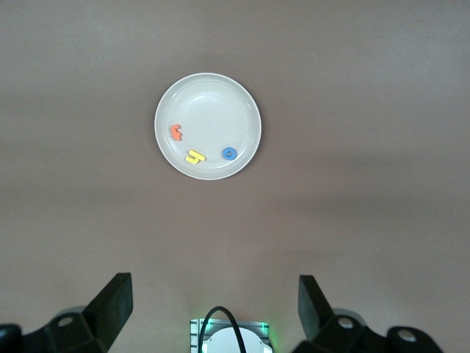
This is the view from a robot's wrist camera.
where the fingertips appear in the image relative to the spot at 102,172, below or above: below
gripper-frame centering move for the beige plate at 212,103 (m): left 0.031 and up 0.155
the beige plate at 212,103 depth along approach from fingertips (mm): 390
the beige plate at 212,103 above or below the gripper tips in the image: above
